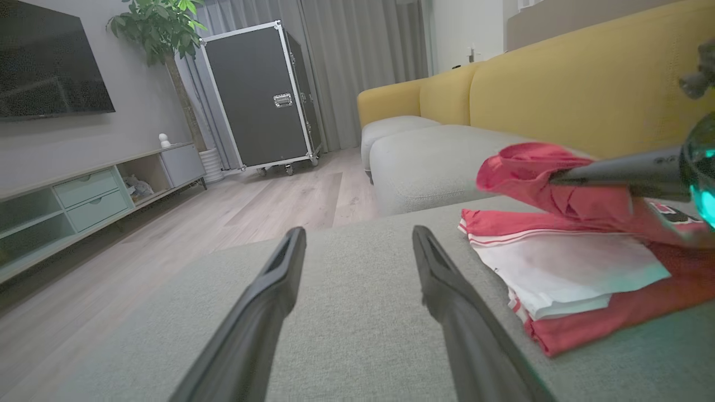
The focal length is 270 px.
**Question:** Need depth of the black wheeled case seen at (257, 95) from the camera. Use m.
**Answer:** Around 2.389 m.

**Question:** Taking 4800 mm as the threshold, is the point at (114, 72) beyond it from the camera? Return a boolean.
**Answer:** False

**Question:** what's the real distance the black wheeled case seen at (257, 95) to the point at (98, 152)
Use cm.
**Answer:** approx 128.1 cm

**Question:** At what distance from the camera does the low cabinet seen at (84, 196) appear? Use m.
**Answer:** I'd estimate 1.543 m.

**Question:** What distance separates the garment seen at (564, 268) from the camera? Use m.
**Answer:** The garment seen at (564, 268) sits about 0.229 m away.

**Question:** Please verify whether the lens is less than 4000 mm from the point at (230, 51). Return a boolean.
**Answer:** True

